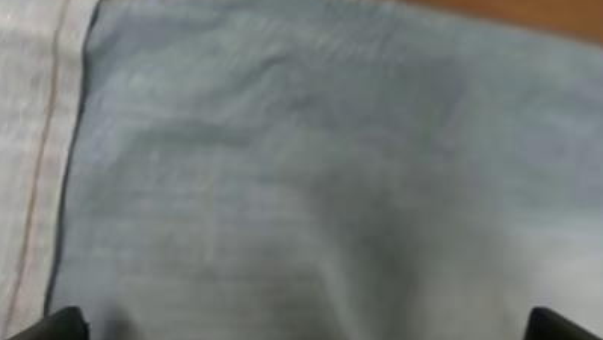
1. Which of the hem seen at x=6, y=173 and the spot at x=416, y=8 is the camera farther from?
The spot at x=416, y=8, it's more distant.
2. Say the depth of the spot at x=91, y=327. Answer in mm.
I'd say 126 millimetres.
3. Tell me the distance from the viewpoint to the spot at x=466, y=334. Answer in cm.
Roughly 16.0 centimetres.
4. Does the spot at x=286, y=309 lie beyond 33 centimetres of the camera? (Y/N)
N.
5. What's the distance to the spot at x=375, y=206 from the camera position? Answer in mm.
Roughly 160 millimetres from the viewpoint.
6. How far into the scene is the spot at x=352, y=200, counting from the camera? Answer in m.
Approximately 0.158 metres.
